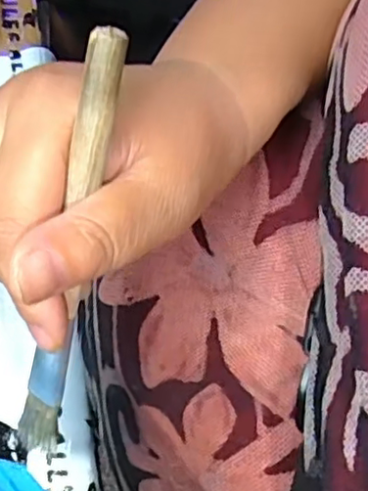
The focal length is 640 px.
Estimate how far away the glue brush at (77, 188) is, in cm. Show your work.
Edges: (112, 26), (34, 448)
True size across the view ~ 13.9 cm
Apparent size = sqrt((112 - 34)**2 + (448 - 26)**2) = 429 px
Distance from the camera = focal length * true size / apparent size = 640 * 13.9 / 429 = 20.7 cm
